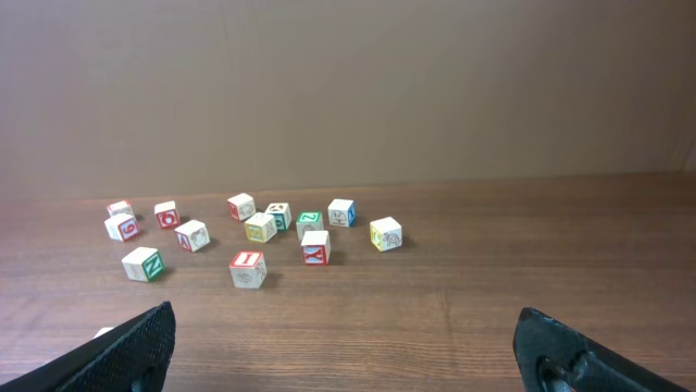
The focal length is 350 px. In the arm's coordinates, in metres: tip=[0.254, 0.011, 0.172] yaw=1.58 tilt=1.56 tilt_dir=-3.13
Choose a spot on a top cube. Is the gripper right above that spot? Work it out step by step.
Top cube: at (342, 207)
Where the gripper would land: below the picture
Error right in the picture ≈ -0.018 m
Error up in the picture ≈ 0.375 m
Picture right, in the arm's axes = (cos(yaw), sin(yaw)) = (cos(1.58), sin(1.58)) = (-0.009, 1.000)
Picture up, in the arm's axes = (-sin(yaw), cos(yaw)) = (-1.000, -0.009)
Move = error right · picture right + error up · picture up = -0.018 · (-0.009, 1.000) + 0.375 · (-1.000, -0.009) = (-0.375, -0.021) m
Target = tip + move = (0.254, 0.011) + (-0.375, -0.021) = (-0.121, -0.010) m
Length of the move = √((-0.375)² + (-0.021)²) = 0.376 m
Lined up (within 0.02 m)? 0.376 ≥ 0.02, so no
